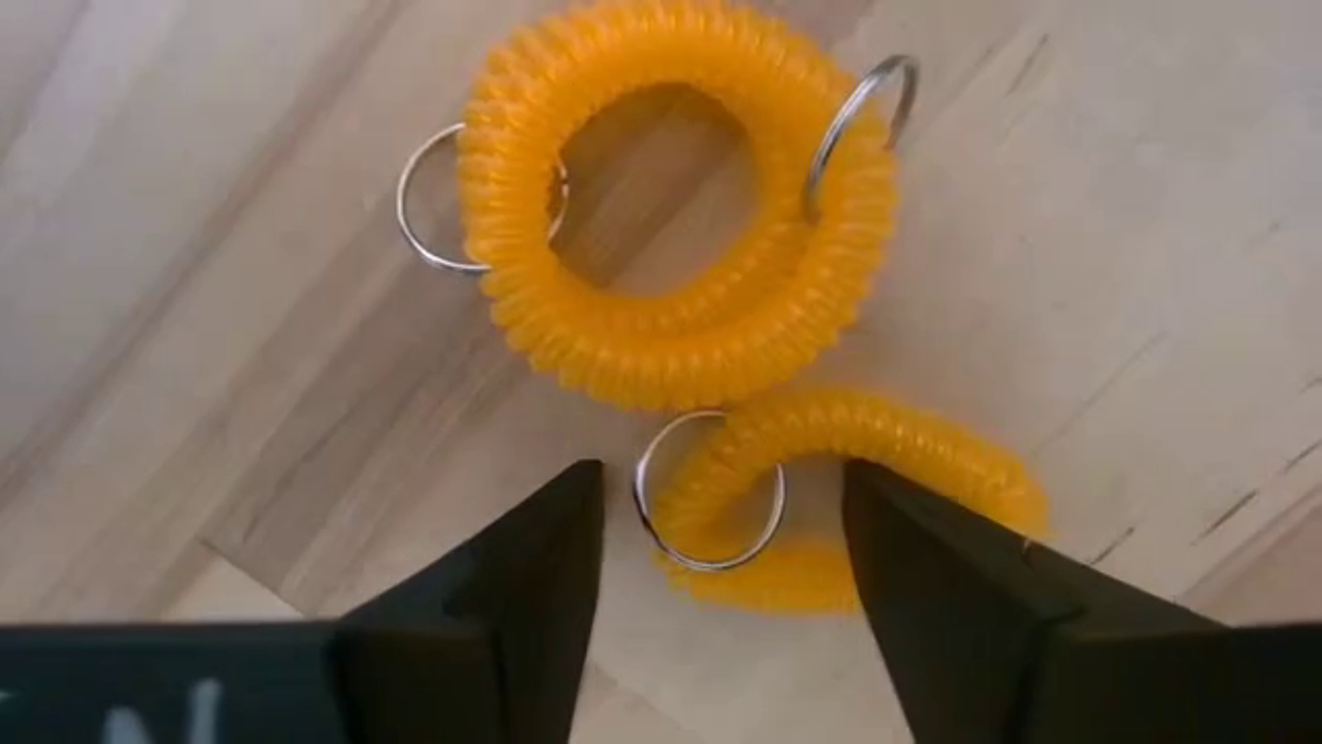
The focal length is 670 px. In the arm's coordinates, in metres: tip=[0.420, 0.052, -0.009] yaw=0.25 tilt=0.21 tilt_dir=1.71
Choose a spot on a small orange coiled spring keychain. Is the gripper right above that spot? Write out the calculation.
Small orange coiled spring keychain: at (686, 350)
Spot straight below the gripper: (728, 494)
Gap right in the picture ≈ -0.008 m
Gap up in the picture ≈ 0.026 m
Picture right, in the arm's axes = (cos(yaw), sin(yaw)) = (cos(0.25), sin(0.25)) = (0.969, 0.247)
Picture up, in the arm's axes = (-sin(yaw), cos(yaw)) = (-0.247, 0.969)
Move = gap right × picture right + gap up × picture up = -0.008 × (0.969, 0.247) + 0.026 × (-0.247, 0.969) = (-0.014, 0.023) m
New position = tip + move = (0.420, 0.052) + (-0.014, 0.023) = (0.406, 0.075) m
Distance to move = √((-0.014)² + 0.023²) = 0.027 m
Lined up (within 0.02 m)? 0.027 ≥ 0.02, so no
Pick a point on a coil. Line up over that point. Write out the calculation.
Coil: at (792, 424)
Spot straight below the gripper: (728, 494)
Gap right in the picture ≈ 0.007 m
Gap up in the picture ≈ 0.015 m
Picture right, in the arm's axes = (cos(yaw), sin(yaw)) = (cos(0.25), sin(0.25)) = (0.969, 0.247)
Picture up, in the arm's axes = (-sin(yaw), cos(yaw)) = (-0.247, 0.969)
Move = gap right × picture right + gap up × picture up = 0.007 × (0.969, 0.247) + 0.015 × (-0.247, 0.969) = (0.003, 0.016) m
New position = tip + move = (0.420, 0.052) + (0.003, 0.016) = (0.423, 0.068) m
Distance to move = √(0.003² + 0.016²) = 0.016 m
Lined up already (within 0.02 m)? 0.016 < 0.02, so yes
